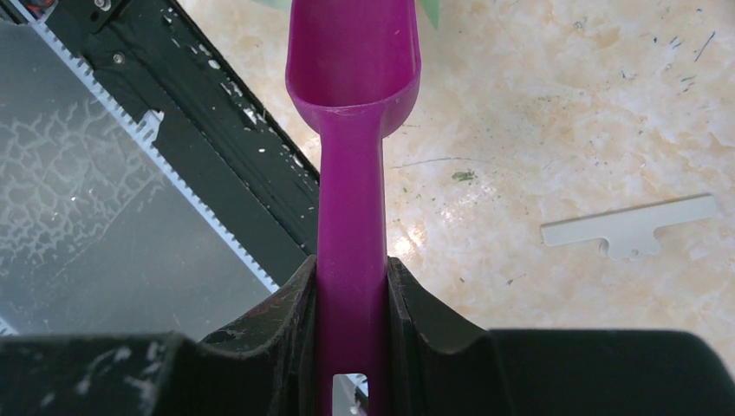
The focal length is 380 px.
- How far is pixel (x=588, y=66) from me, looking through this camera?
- 32.4 centimetres
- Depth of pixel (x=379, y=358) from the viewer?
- 10.8 centimetres
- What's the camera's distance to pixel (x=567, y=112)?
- 33.7 centimetres
